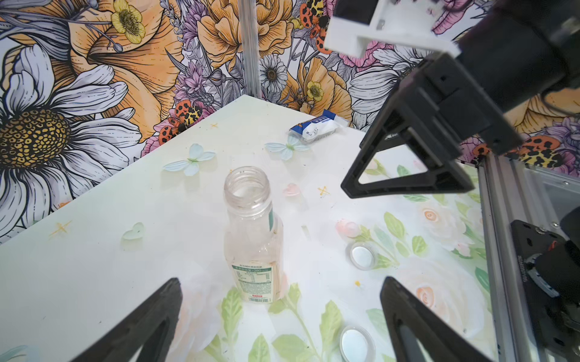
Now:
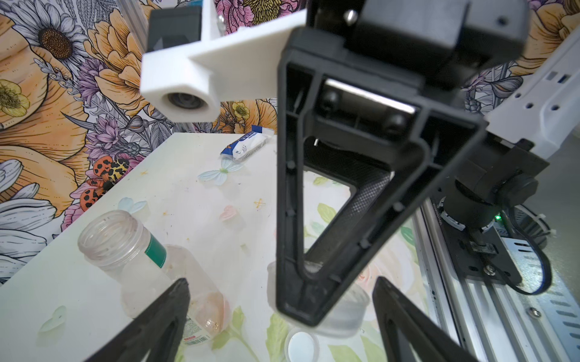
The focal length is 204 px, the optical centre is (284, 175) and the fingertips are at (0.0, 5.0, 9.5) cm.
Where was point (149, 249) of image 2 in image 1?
[270, 212]
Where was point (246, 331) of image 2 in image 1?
[301, 308]
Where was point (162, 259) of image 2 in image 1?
[272, 223]
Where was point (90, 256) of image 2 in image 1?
[232, 202]
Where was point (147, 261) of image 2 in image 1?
[266, 222]
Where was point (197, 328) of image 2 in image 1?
[269, 291]
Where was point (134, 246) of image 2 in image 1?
[265, 207]
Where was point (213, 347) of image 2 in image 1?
[269, 310]
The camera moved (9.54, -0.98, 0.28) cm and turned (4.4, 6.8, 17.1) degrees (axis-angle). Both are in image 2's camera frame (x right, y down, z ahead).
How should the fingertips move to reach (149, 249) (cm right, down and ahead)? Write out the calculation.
In image 1: (270, 212)
Lens distortion: small
With the camera's turn undone = (270, 212) rotated by (-4.4, -6.8, -17.1) degrees = (260, 235)
Disparity in x = 260 − 149 = 111 px
Pixels from centre = 260 − 284 = -24 px
Depth = (focal length × move right − pixels from centre × move ahead) ÷ disparity = (204 × 9.54 − (-24) × 0.28) ÷ 111 = (1946.16 − (-6.72)) ÷ 111 = 1952.88 ÷ 111 = 17.6 cm
Right of the camera ≈ -11.5 cm
Down from the camera ≈ 6.1 cm
Offset = (right, down, depth) − fingertips = (-11.5, 6.1, 17.6) − (0.0, 5.0, 9.5) = (-11.5, 1.1, 8.1) cm
Would closing now pinch that exact spot? no
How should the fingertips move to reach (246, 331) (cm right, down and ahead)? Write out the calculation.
In image 1: (301, 308)
Lens distortion: small
With the camera's turn undone = (301, 308) rotated by (-4.4, -6.8, -17.1) degrees = (320, 321)
Disparity in x = 320 − 246 = 74 px
Pixels from centre = 320 − 284 = 36 px
Depth = (focal length × move right − pixels from centre × move ahead) ÷ disparity = (204 × 9.54 − 36 × 0.28) ÷ 74 = (1946.16 − 10.08) ÷ 74 = 1936.08 ÷ 74 = 26.2 cm
Right of the camera ≈ -4.8 cm
Down from the camera ≈ 18.9 cm
Offset = (right, down, depth) − fingertips = (-4.8, 18.9, 26.2) − (0.0, 5.0, 9.5) = (-4.8, 13.9, 16.7) cm
Would closing now pinch that exact spot? no
